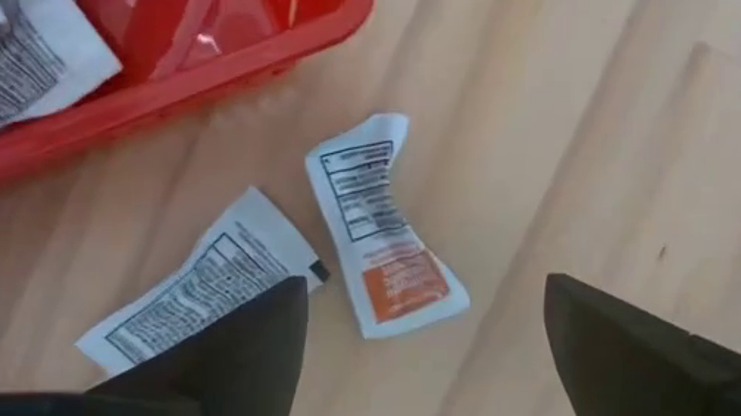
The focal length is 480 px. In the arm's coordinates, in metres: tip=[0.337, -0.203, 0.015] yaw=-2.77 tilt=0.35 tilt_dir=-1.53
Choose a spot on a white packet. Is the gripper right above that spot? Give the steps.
White packet: at (405, 288)
Where the gripper would land: (418, 279)
Error right in the picture ≈ -0.003 m
Error up in the picture ≈ -0.003 m
Picture right, in the arm's axes = (cos(yaw), sin(yaw)) = (cos(-2.77), sin(-2.77)) = (-0.932, -0.363)
Picture up, in the arm's axes = (-sin(yaw), cos(yaw)) = (0.363, -0.932)
Move = error right × picture right + error up × picture up = -0.003 × (-0.932, -0.363) + (-0.003) × (0.363, -0.932) = (0.002, 0.004) m
Target = tip + move = (0.337, -0.203) + (0.002, 0.004) = (0.339, -0.199) m
Distance to move = √(0.002² + 0.004²) = 0.004 m
Lined up (within 0.02 m)? 0.004 < 0.02, so yes
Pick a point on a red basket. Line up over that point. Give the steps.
Red basket: at (208, 13)
Where the gripper would land: (418, 279)
Error right in the picture ≈ -0.055 m
Error up in the picture ≈ 0.069 m
Picture right, in the arm's axes = (cos(yaw), sin(yaw)) = (cos(-2.77), sin(-2.77)) = (-0.932, -0.363)
Picture up, in the arm's axes = (-sin(yaw), cos(yaw)) = (0.363, -0.932)
Move = error right × picture right + error up × picture up = -0.055 × (-0.932, -0.363) + 0.069 × (0.363, -0.932) = (0.076, -0.044) m
Target = tip + move = (0.337, -0.203) + (0.076, -0.044) = (0.413, -0.247) m
Distance to move = √(0.076² + (-0.044)²) = 0.088 m
Already lined up (within 0.02 m)? 0.088 ≥ 0.02, so no
